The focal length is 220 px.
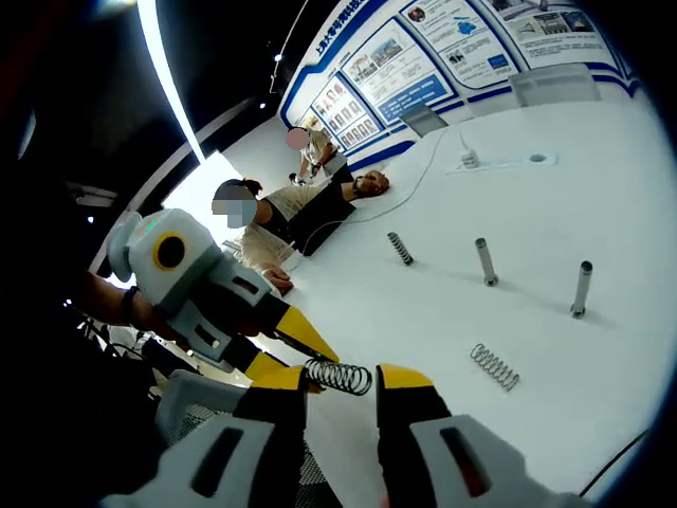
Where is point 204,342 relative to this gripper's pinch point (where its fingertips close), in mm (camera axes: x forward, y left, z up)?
(2, 101, 6)

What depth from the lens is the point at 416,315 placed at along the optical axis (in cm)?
24.7

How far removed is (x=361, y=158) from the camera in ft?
11.173

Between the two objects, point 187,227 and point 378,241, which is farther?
point 378,241

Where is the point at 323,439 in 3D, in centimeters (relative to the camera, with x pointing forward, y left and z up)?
(18.3, 2.1, -19.0)

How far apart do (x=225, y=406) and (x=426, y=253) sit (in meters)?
0.358

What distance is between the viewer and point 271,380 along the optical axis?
8.8cm

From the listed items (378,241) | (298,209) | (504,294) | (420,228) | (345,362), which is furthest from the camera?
(298,209)

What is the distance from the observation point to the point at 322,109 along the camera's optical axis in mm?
3004

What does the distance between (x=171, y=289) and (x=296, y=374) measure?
112mm

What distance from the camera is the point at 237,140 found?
3772mm

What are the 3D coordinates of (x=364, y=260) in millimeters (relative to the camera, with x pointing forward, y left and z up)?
(425, -41, 3)

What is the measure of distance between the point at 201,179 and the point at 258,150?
1.338m

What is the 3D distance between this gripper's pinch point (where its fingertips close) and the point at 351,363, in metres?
0.141

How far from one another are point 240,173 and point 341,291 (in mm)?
4481

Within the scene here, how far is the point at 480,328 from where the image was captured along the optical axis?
17.8 centimetres

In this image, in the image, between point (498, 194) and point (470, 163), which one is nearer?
point (498, 194)

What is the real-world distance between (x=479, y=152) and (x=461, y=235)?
347mm

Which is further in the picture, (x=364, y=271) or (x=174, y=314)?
(x=364, y=271)

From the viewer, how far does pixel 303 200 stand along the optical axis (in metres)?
0.984

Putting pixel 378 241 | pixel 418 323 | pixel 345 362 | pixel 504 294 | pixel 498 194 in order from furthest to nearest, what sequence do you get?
pixel 378 241 > pixel 498 194 > pixel 345 362 > pixel 418 323 > pixel 504 294

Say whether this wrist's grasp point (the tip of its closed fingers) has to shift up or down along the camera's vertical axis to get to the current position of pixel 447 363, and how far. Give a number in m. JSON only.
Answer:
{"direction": "down", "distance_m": 0.032}

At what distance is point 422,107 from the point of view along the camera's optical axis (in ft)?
5.338

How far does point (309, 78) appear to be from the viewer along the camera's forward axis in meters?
2.546

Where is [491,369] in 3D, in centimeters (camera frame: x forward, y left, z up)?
(13.7, -12.1, -8.8)

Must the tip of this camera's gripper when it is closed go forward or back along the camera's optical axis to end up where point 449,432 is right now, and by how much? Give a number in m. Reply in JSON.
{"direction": "back", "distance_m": 0.078}

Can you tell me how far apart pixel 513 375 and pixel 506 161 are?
43.7 cm
